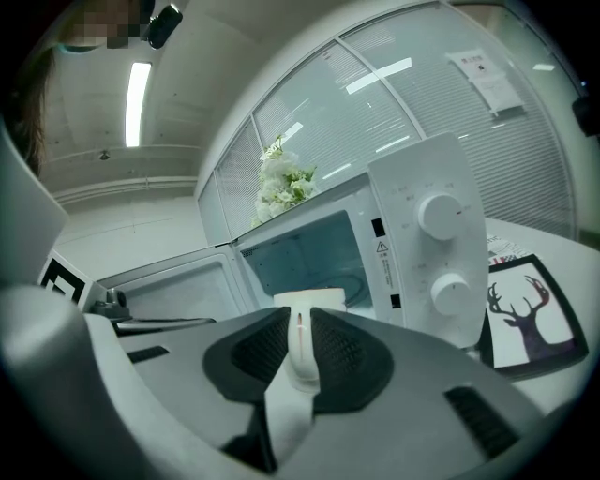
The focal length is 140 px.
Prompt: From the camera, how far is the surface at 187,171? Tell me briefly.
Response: Roughly 7.5 feet from the viewpoint.

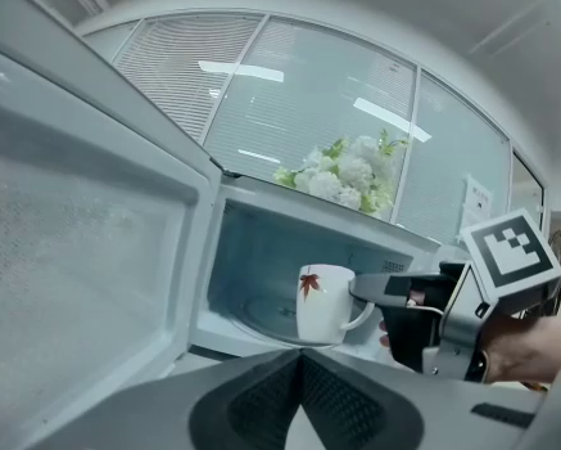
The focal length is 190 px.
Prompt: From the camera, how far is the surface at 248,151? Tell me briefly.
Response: Roughly 3.2 feet from the viewpoint.

